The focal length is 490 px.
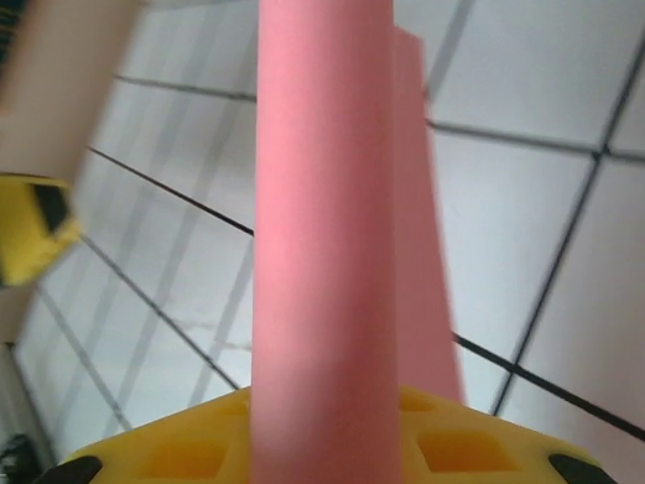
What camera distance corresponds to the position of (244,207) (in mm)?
376

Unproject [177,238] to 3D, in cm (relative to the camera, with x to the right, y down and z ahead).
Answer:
(-12.9, -0.3, 43.4)

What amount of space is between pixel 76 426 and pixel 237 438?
1.658 feet

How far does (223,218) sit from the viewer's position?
1.292ft

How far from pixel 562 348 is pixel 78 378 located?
1.571 feet

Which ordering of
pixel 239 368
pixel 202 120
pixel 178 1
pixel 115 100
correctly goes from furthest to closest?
pixel 115 100 > pixel 178 1 > pixel 202 120 > pixel 239 368

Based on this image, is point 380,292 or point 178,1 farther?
point 178,1

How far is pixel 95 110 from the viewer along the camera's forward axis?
0.660m

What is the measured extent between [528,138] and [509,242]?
2.01 inches

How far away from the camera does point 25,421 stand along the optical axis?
1.878 ft

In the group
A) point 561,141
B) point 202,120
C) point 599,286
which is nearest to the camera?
point 599,286

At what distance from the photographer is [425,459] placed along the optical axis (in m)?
0.070

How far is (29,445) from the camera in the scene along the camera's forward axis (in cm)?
54.0

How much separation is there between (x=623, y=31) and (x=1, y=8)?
0.677m

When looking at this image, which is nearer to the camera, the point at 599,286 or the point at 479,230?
the point at 599,286

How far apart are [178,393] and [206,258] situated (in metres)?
0.107

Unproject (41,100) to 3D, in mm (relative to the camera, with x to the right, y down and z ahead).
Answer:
(-375, -188, 634)

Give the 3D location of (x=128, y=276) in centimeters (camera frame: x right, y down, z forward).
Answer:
(-19.4, 3.4, 48.2)

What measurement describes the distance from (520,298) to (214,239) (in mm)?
248

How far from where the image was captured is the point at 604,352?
19.4cm

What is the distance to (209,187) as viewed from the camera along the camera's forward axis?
41.7 cm

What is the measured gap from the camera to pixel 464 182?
25.2 cm
